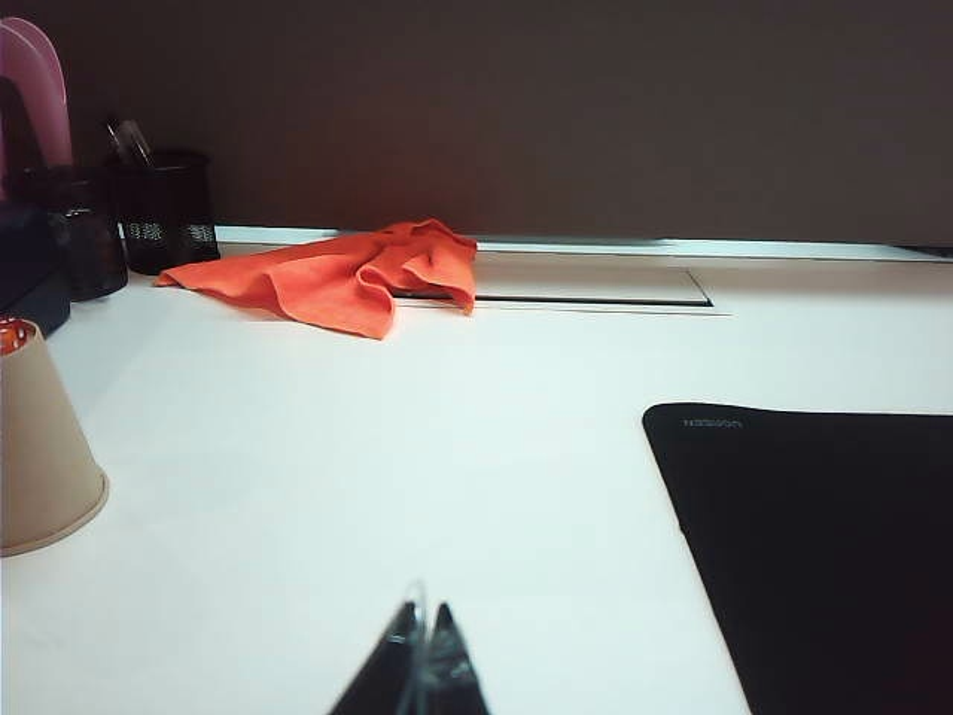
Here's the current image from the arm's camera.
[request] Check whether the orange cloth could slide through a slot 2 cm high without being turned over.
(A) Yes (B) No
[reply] (B)
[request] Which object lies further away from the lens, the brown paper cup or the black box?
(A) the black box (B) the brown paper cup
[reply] (A)
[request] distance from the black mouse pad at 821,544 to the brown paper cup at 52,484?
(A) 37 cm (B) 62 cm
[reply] (A)
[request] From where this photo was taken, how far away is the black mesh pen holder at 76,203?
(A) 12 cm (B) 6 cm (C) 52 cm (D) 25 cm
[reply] (C)
